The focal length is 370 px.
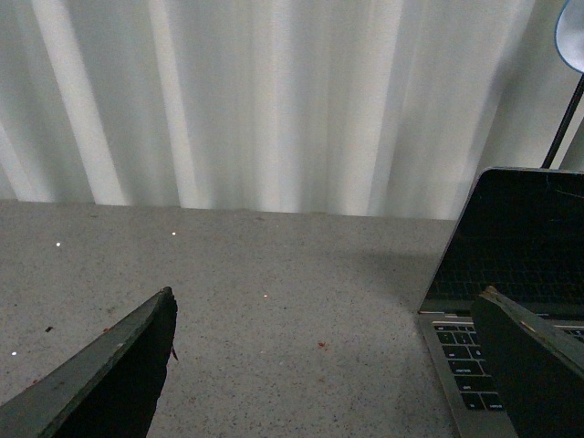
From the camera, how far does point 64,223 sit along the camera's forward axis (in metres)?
0.583

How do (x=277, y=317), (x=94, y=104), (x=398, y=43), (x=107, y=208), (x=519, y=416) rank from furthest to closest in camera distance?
(x=107, y=208) > (x=94, y=104) > (x=398, y=43) > (x=277, y=317) > (x=519, y=416)

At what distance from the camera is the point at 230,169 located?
61.4 cm

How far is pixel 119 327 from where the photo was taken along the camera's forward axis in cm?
7.9

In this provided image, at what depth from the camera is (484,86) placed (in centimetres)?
51.7

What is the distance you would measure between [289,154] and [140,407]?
520 mm

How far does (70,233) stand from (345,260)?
16.69 inches

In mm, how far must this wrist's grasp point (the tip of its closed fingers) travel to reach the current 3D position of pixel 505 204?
281

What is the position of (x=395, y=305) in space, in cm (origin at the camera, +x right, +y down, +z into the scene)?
(13.0, 10.1, 45.5)

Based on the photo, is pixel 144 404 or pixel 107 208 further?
pixel 107 208

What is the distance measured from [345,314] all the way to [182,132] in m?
0.362

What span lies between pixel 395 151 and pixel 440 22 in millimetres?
185

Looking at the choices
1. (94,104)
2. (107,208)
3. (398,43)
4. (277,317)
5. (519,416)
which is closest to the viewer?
(519,416)

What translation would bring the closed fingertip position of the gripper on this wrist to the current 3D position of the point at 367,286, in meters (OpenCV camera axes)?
(0.092, 0.061, 0.381)

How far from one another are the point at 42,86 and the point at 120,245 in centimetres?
27.7

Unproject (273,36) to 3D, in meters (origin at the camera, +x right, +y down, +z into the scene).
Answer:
(-0.024, -0.252, 0.484)

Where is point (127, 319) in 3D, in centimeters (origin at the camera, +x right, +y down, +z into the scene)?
(-3.7, 2.1, 8.2)

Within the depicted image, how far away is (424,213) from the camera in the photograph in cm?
64.9

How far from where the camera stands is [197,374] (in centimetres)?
35.9

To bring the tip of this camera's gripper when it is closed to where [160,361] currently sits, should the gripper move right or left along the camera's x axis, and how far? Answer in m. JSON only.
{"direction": "left", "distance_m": 0.041}

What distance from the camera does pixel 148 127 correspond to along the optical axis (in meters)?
0.587

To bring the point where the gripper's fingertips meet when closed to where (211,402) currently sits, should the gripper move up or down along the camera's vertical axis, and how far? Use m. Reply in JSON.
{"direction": "down", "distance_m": 0.143}

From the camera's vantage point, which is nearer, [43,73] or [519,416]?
[519,416]

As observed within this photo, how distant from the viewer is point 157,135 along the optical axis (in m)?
0.593

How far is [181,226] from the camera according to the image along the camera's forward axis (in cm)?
59.0

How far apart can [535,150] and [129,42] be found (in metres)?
0.638

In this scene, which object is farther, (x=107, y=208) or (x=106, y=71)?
(x=107, y=208)
